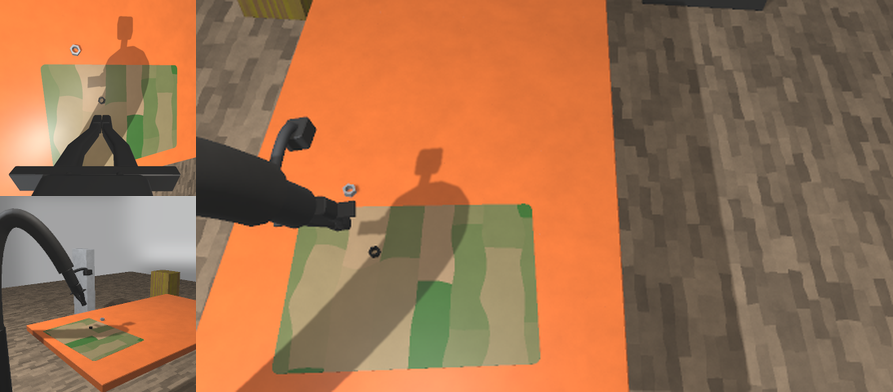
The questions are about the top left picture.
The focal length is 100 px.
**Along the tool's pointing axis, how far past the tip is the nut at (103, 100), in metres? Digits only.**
0.109

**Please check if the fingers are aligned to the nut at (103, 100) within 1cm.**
no

